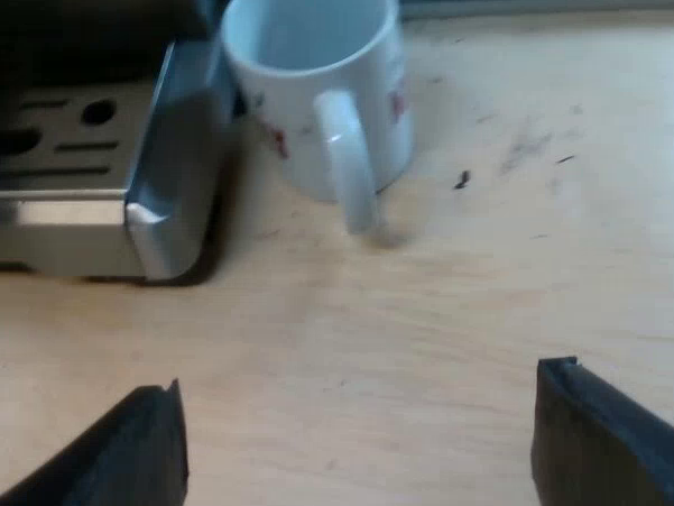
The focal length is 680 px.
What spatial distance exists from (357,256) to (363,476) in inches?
4.42

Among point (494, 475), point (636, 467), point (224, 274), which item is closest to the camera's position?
point (636, 467)

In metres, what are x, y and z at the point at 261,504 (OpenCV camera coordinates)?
(-0.032, 0.108, 0.293)

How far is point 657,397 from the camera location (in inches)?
11.50

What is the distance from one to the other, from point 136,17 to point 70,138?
81 millimetres

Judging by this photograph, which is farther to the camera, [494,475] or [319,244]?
[319,244]

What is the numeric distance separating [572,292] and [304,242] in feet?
0.449

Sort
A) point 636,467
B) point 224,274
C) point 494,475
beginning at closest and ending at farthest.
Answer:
point 636,467, point 494,475, point 224,274

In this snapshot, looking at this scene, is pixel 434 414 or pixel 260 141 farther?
pixel 260 141

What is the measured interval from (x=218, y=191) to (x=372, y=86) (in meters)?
0.120

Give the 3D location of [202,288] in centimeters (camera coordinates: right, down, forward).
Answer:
(-7.0, 1.9, 35.8)

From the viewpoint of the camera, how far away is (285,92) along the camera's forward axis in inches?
12.11

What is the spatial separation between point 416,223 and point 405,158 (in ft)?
0.131

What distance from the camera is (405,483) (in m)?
0.289

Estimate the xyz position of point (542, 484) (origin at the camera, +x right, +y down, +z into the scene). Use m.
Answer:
(0.033, 0.037, 0.109)

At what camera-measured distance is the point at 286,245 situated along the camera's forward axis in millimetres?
365

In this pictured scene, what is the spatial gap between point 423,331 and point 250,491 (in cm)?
10.7

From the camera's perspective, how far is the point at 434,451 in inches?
11.58

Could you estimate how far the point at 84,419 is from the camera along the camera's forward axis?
0.328 metres

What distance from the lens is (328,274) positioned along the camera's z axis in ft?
1.151

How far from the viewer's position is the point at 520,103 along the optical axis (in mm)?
393

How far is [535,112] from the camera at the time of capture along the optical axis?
0.388m
